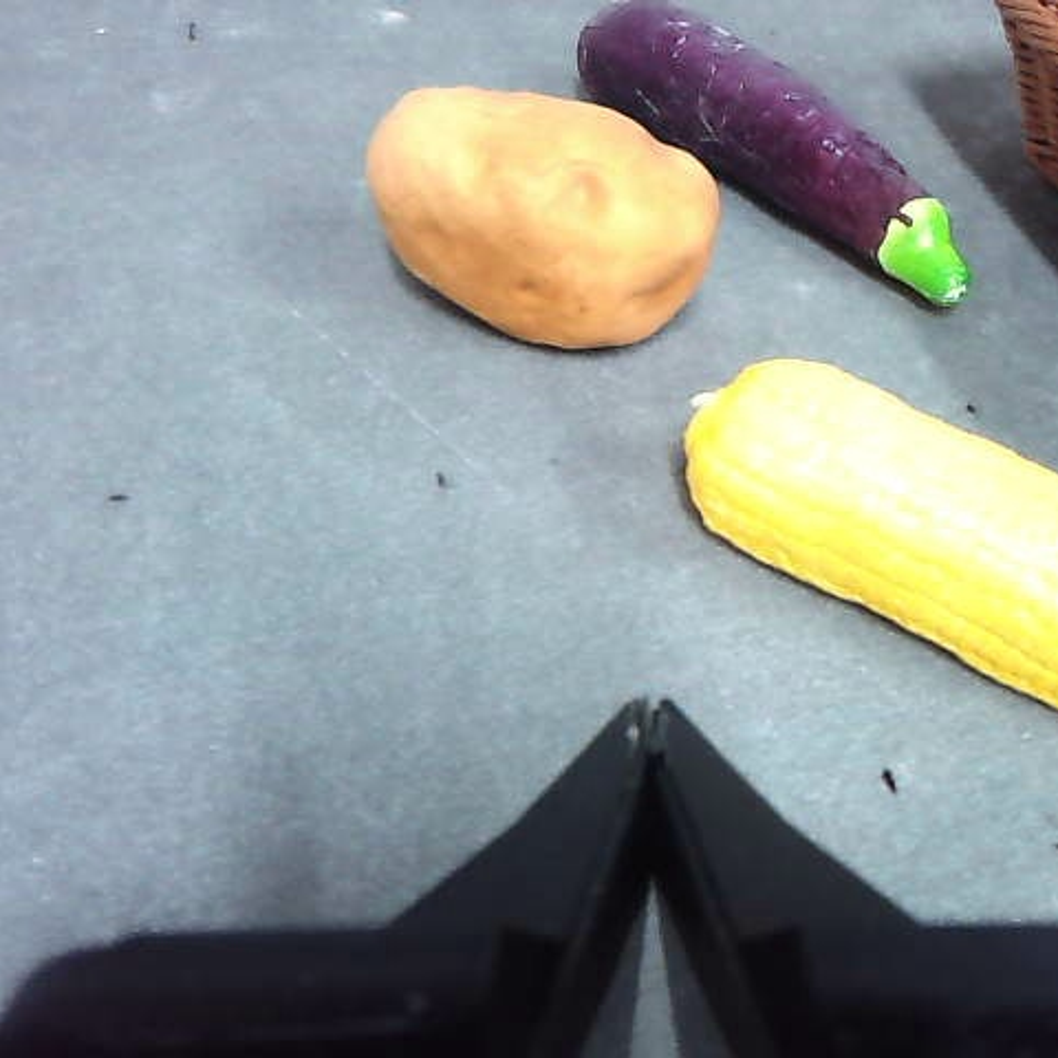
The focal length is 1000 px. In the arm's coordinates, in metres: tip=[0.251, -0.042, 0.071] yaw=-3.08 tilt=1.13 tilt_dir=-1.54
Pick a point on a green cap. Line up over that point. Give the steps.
Green cap: at (920, 254)
Spot straight below the gripper: (621, 929)
Gap right in the image: about 0.084 m
Gap up in the image: about 0.196 m
Image right, in the arm's axes = (cos(yaw), sin(yaw)) = (cos(-3.08), sin(-3.08)) = (-0.998, -0.062)
Image up, in the arm's axes = (-sin(yaw), cos(yaw)) = (0.062, -0.998)
Move = gap right * image right + gap up * image up = 0.084 * (-0.998, -0.062) + 0.196 * (0.062, -0.998) = (-0.072, -0.201) m
Goal = tip + move = (0.251, -0.042) + (-0.072, -0.201) = (0.179, -0.243) m
Length of the move = sqrt((-0.072)^2 + (-0.201)^2) = 0.214 m
Lined up before the move (within 0.02 m)? 0.214 >= 0.02, so no
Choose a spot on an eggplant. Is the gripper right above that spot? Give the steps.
Eggplant: at (708, 93)
Spot straight below the gripper: (621, 929)
Gap right in the image: about 0.021 m
Gap up in the image: about 0.260 m
Image right, in the arm's axes = (cos(yaw), sin(yaw)) = (cos(-3.08), sin(-3.08)) = (-0.998, -0.062)
Image up, in the arm's axes = (-sin(yaw), cos(yaw)) = (0.062, -0.998)
Move = gap right * image right + gap up * image up = 0.021 * (-0.998, -0.062) + 0.260 * (0.062, -0.998) = (-0.005, -0.261) m
Goal = tip + move = (0.251, -0.042) + (-0.005, -0.261) = (0.246, -0.303) m
Length of the move = sqrt((-0.005)^2 + (-0.261)^2) = 0.261 m
Lined up (within 0.02 m)? 0.261 >= 0.02, so no
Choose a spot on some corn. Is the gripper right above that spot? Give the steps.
Corn: at (909, 516)
Spot straight below the gripper: (621, 929)
Gap right in the image: about 0.054 m
Gap up in the image: about 0.069 m
Image right, in the arm's axes = (cos(yaw), sin(yaw)) = (cos(-3.08), sin(-3.08)) = (-0.998, -0.062)
Image up, in the arm's axes = (-sin(yaw), cos(yaw)) = (0.062, -0.998)
Move = gap right * image right + gap up * image up = 0.054 * (-0.998, -0.062) + 0.069 * (0.062, -0.998) = (-0.050, -0.072) m
Goal = tip + move = (0.251, -0.042) + (-0.050, -0.072) = (0.201, -0.114) m
Length of the move = sqrt((-0.050)^2 + (-0.072)^2) = 0.088 m
Lined up (within 0.02 m)? 0.088 >= 0.02, so no
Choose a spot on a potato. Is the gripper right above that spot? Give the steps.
Potato: at (536, 208)
Spot straight below the gripper: (621, 929)
Gap right in the image: about -0.027 m
Gap up in the image: about 0.152 m
Image right, in the arm's axes = (cos(yaw), sin(yaw)) = (cos(-3.08), sin(-3.08)) = (-0.998, -0.062)
Image up, in the arm's axes = (-sin(yaw), cos(yaw)) = (0.062, -0.998)
Move = gap right * image right + gap up * image up = -0.027 * (-0.998, -0.062) + 0.152 * (0.062, -0.998) = (0.036, -0.150) m
Goal = tip + move = (0.251, -0.042) + (0.036, -0.150) = (0.287, -0.192) m
Length of the move = sqrt(0.036^2 + (-0.150)^2) = 0.154 m
Lined up (within 0.02 m)? 0.154 >= 0.02, so no
